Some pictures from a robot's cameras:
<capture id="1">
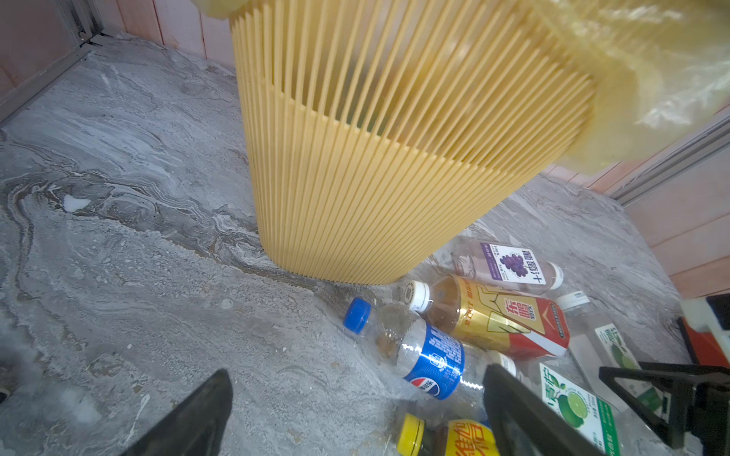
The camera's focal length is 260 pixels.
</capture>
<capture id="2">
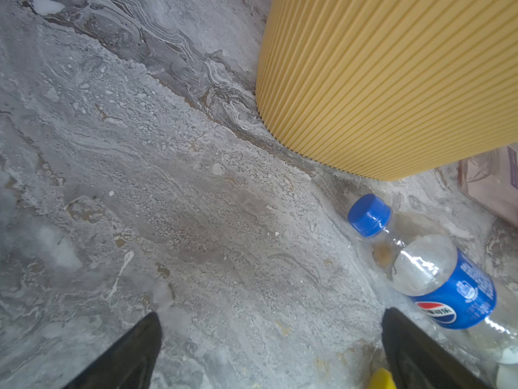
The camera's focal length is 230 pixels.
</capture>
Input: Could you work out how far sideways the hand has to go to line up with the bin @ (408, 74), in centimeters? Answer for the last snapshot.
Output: 6.9 cm to the right
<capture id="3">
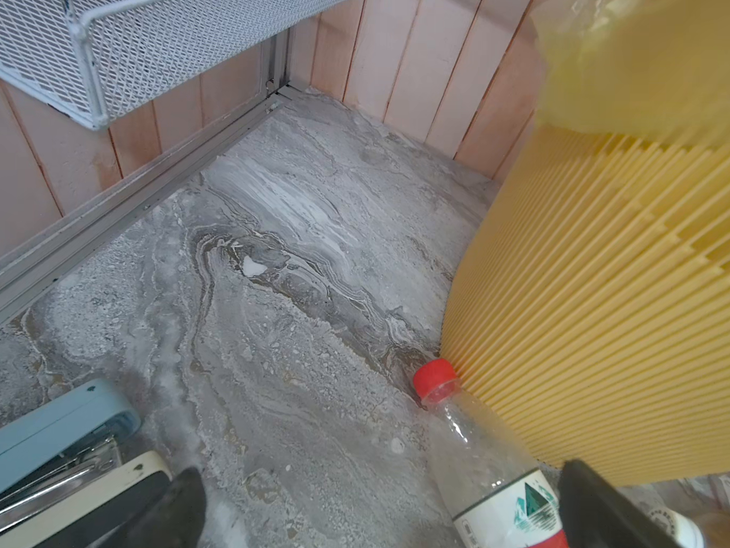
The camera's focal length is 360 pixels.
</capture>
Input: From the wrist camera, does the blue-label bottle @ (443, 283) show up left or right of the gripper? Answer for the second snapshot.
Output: right
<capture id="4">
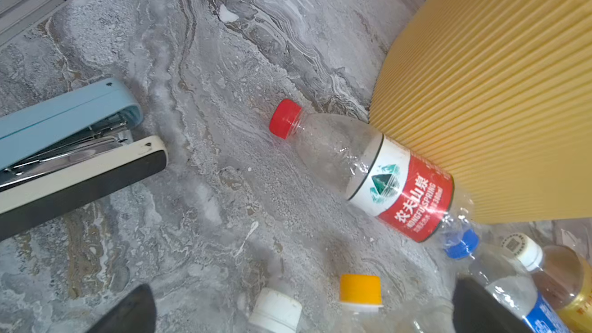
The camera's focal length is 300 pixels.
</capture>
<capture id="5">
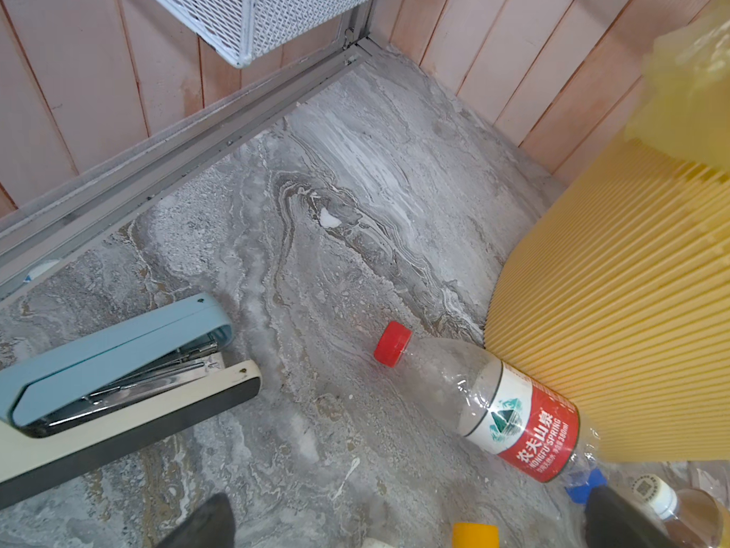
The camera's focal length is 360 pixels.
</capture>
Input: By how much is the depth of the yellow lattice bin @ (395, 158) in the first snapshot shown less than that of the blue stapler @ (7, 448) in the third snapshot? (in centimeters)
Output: 3.4 cm
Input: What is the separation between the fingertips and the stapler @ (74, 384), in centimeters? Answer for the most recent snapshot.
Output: roughly 19.5 cm
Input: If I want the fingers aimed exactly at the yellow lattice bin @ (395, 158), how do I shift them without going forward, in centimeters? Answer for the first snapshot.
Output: 2.2 cm to the right, 6.0 cm up
